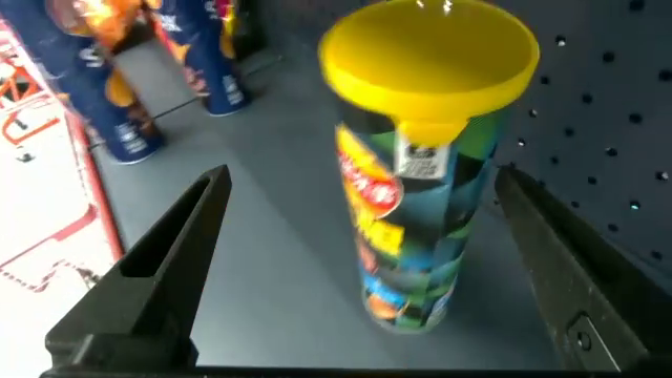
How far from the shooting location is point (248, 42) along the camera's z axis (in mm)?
519

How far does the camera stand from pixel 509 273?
275mm

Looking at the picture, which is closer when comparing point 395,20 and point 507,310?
point 395,20

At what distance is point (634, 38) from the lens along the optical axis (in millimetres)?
184

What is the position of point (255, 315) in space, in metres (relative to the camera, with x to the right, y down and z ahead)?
(-0.064, 0.101, 0.275)

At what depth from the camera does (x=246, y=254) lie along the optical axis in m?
0.313

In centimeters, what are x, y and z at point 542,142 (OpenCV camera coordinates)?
(15.0, -3.4, 25.5)

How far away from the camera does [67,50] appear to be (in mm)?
305

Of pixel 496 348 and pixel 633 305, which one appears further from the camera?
pixel 496 348

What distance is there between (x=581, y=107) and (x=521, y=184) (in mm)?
159

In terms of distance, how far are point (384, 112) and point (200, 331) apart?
244mm

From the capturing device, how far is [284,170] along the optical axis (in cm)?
37.6

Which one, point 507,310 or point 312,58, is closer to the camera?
point 507,310

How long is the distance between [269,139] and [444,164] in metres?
0.320

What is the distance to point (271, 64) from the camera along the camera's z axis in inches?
20.14

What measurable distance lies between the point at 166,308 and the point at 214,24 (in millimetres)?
363

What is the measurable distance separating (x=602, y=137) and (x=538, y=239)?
170mm

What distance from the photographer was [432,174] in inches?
4.75

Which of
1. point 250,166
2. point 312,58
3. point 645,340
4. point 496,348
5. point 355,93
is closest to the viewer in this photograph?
point 645,340

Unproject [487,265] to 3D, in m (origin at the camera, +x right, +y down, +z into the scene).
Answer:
(0.122, 0.062, 0.283)

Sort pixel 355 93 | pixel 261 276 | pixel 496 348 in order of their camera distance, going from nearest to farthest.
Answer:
pixel 355 93, pixel 496 348, pixel 261 276

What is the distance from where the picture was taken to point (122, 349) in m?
0.063

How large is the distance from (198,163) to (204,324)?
0.191 metres
